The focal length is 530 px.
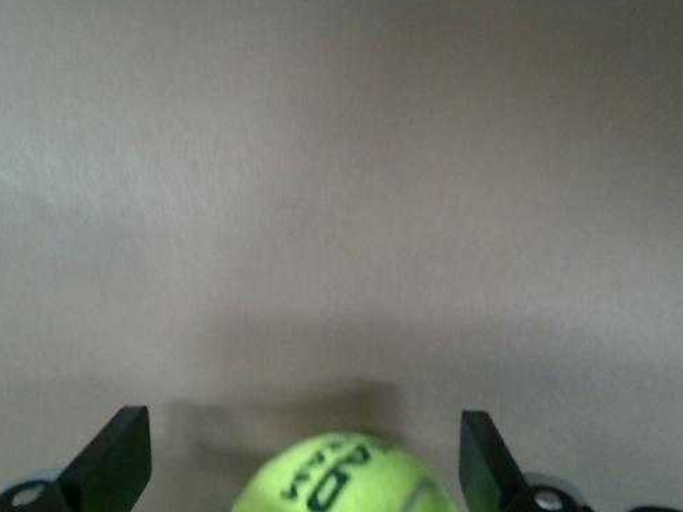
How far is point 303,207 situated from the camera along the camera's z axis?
17.8 cm

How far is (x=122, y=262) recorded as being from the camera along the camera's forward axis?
0.567ft

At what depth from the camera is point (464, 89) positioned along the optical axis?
0.18 meters

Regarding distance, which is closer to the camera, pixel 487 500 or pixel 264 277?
pixel 487 500

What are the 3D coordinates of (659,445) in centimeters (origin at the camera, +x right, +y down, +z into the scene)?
(10.9, 6.5, 18.3)

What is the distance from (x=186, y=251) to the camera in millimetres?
174

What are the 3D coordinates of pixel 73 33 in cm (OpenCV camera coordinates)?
(-9.1, -7.5, 17.5)

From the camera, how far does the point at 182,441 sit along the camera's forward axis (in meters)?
0.17

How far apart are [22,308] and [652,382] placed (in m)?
0.21

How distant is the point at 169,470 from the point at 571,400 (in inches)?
5.30

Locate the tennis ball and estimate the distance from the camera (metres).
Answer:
(345, 503), 0.129 metres

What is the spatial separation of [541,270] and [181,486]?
0.14 m

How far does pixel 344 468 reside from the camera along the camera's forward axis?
13.5 cm

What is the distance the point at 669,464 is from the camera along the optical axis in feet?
0.60

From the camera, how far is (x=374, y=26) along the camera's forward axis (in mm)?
182

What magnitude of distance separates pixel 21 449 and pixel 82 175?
0.09 m

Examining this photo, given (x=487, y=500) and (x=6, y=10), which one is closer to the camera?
(x=487, y=500)
